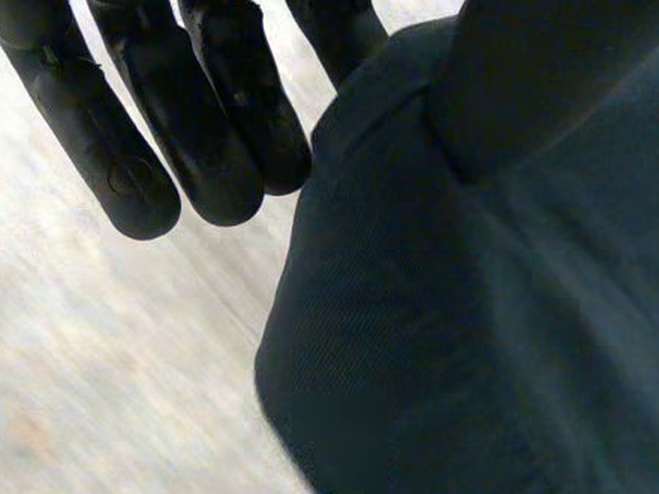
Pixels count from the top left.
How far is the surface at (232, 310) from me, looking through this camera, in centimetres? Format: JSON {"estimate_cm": 67.5}
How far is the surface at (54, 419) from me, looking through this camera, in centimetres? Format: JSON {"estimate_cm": 58.7}
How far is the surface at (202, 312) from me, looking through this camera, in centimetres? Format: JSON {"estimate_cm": 66.2}
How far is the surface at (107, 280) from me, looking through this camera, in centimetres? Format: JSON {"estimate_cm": 63.0}
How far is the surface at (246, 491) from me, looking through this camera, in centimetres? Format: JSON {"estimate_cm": 64.2}
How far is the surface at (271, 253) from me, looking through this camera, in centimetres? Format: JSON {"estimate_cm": 70.5}
